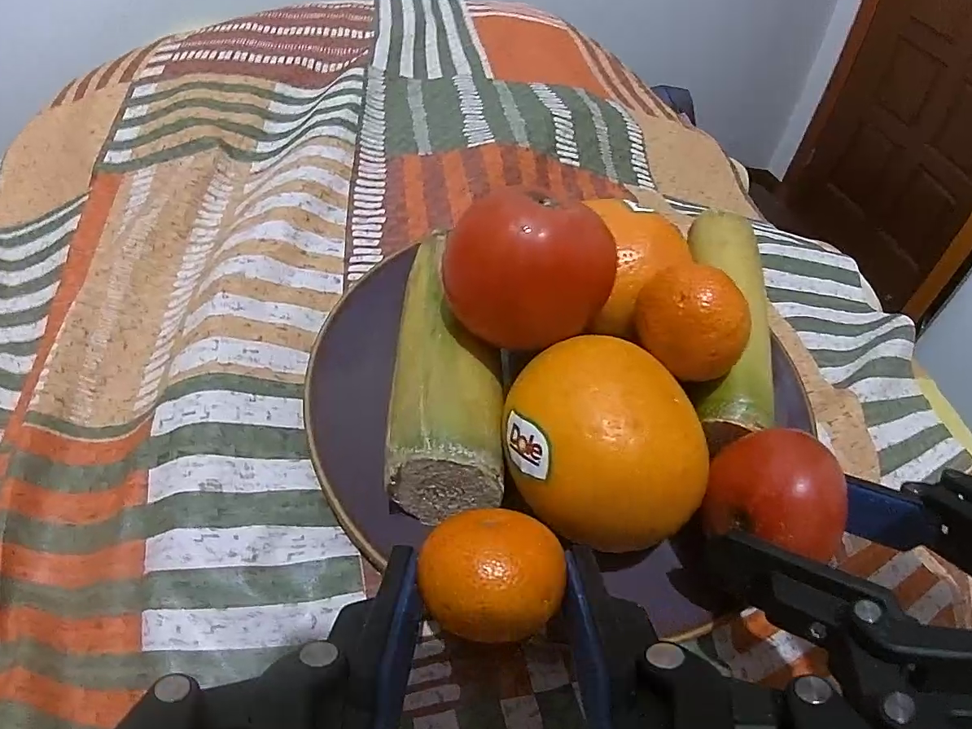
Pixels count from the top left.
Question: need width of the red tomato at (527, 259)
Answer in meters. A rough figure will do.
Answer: Approx. 0.05 m.

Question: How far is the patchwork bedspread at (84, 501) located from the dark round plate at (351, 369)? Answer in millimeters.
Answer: Approx. 116 mm.

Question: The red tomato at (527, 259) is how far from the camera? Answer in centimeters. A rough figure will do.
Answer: Approx. 12 cm.

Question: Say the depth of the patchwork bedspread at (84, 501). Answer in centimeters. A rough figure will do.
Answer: Approx. 14 cm.

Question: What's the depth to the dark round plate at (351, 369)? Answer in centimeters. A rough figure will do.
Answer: Approx. 17 cm.

